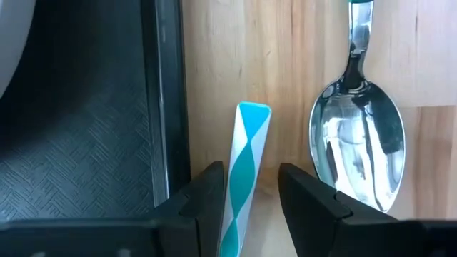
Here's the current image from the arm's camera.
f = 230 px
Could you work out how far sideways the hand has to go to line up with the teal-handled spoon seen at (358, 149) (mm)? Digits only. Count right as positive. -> 44
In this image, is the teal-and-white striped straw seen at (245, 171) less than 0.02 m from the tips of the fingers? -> Yes
